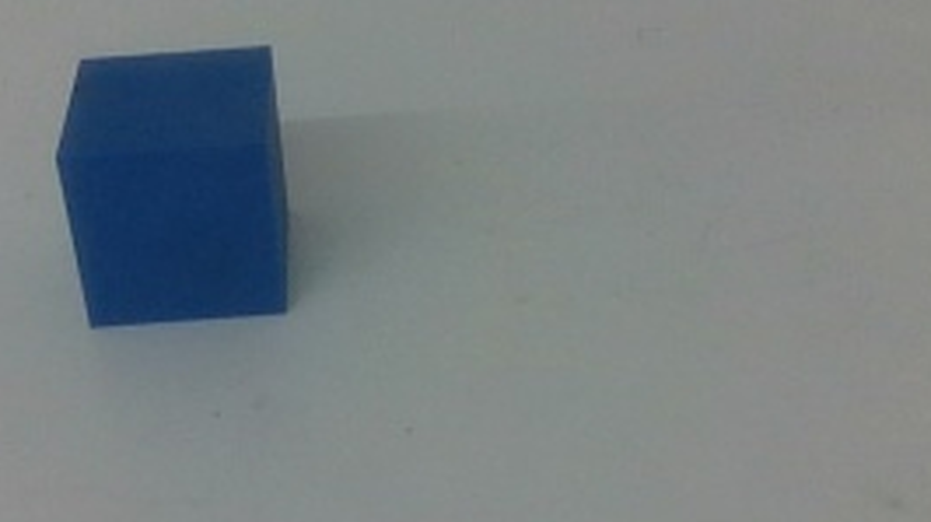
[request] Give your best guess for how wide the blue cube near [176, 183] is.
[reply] 5.3 cm.
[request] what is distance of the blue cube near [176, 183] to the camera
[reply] 37.2 cm.
